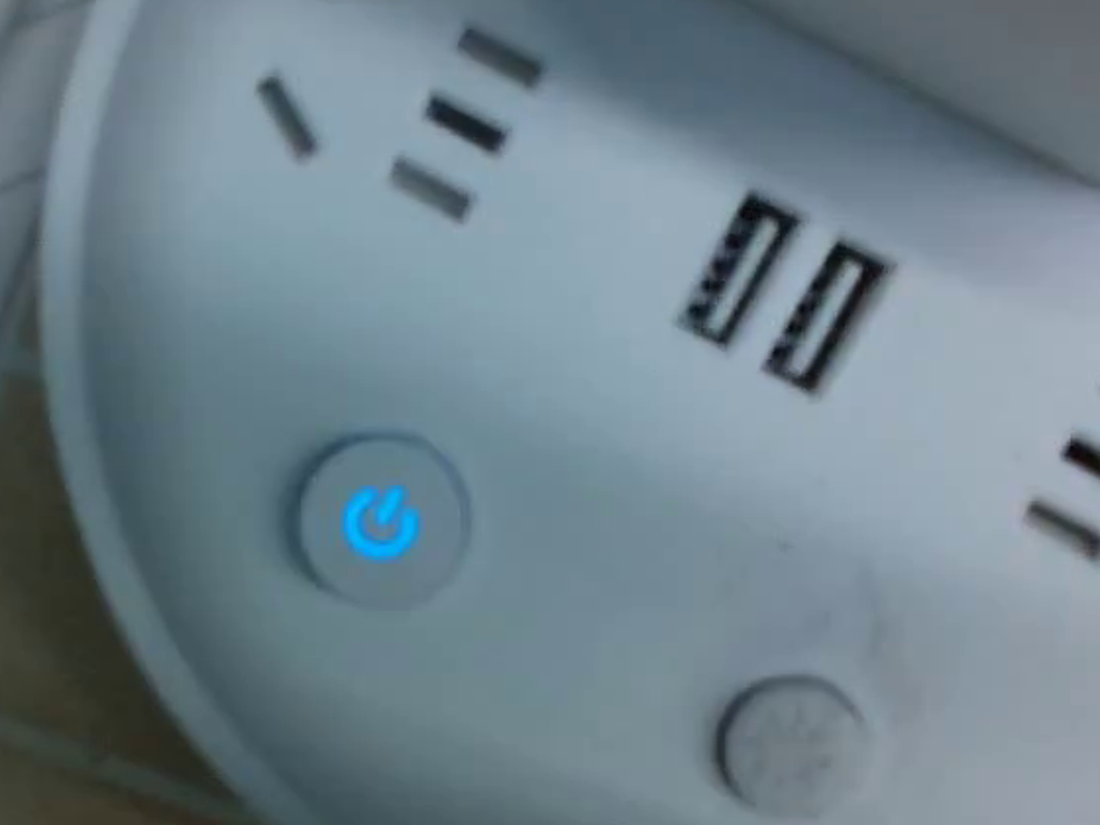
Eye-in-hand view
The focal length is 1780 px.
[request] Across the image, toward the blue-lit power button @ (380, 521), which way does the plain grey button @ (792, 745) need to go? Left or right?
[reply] left
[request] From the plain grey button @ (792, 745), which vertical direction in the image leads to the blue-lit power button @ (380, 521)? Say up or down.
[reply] up
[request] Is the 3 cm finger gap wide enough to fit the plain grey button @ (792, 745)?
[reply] Yes
